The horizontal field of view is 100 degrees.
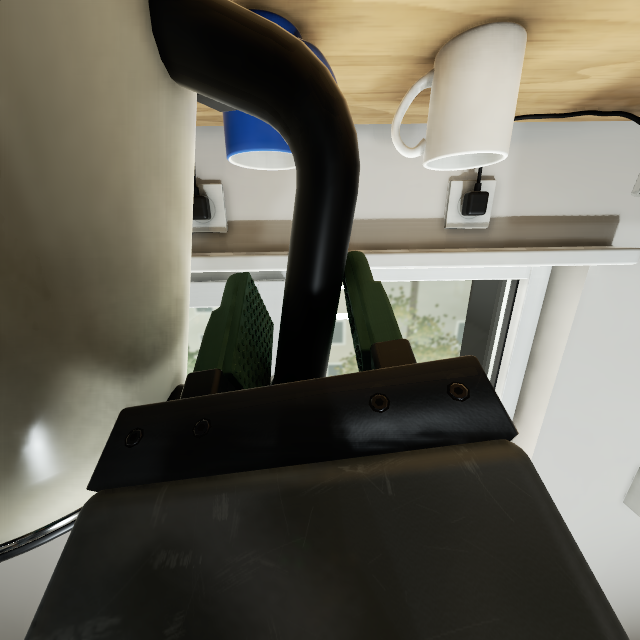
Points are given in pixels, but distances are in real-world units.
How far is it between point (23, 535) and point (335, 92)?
0.175 metres

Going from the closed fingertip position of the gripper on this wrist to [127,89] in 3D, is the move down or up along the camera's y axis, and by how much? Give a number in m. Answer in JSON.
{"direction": "up", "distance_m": 0.046}

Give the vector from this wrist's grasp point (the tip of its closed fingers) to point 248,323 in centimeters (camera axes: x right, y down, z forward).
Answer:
(-2.0, 1.5, -2.4)

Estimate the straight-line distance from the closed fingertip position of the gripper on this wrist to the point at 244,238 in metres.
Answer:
0.438

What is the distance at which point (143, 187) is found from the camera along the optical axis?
8.1 centimetres

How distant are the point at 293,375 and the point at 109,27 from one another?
0.110 m

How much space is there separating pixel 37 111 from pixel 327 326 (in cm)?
9.2

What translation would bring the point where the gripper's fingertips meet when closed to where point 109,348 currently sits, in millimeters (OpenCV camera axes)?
(-60, 22, -44)

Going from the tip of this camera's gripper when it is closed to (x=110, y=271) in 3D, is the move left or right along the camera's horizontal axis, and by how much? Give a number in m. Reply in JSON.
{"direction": "left", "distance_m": 0.054}

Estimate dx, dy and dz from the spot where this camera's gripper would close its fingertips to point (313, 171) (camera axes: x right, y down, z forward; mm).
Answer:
(6, -34, -46)

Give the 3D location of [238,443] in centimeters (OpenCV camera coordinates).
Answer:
(-1.9, 2.8, 6.1)

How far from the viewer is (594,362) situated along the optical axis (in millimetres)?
618

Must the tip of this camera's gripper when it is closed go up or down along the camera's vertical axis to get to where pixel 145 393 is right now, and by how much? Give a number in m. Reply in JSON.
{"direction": "down", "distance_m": 0.042}

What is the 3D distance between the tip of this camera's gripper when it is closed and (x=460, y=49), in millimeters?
277

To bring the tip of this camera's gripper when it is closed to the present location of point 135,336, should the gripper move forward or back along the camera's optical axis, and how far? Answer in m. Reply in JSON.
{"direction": "back", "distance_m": 0.037}

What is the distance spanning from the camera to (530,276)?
0.639 metres

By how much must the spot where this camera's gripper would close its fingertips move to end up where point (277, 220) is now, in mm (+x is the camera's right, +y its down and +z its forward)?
(-73, -177, 380)

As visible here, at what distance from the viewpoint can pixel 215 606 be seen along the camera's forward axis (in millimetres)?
43

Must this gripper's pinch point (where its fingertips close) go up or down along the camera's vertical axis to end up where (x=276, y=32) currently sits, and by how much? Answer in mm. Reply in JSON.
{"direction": "up", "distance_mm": 66}

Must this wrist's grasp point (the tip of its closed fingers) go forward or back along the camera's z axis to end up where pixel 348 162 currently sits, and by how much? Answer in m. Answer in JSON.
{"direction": "back", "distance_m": 0.046}
